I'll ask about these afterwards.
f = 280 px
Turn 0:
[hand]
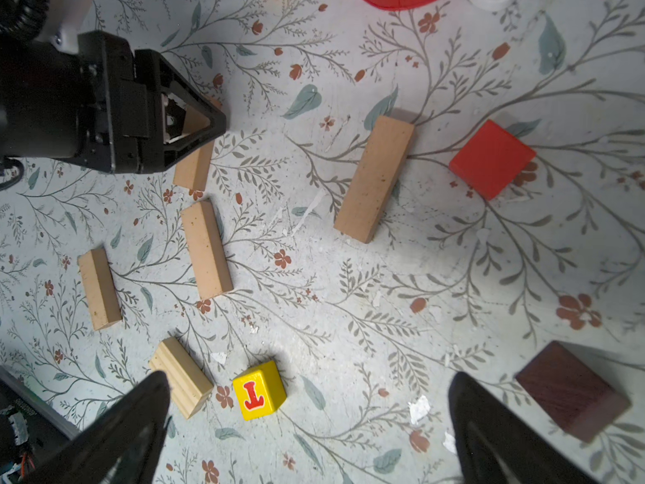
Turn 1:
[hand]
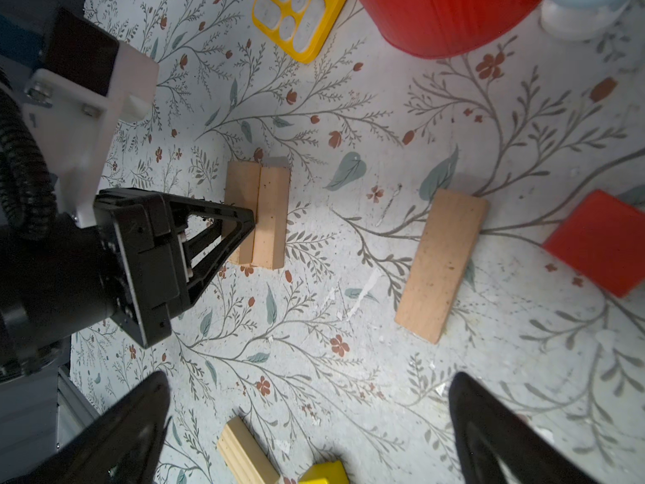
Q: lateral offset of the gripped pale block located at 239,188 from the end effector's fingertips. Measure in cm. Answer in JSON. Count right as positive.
{"right_cm": -5.3}

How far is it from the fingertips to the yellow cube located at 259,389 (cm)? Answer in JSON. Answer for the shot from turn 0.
{"estimate_cm": 13.0}

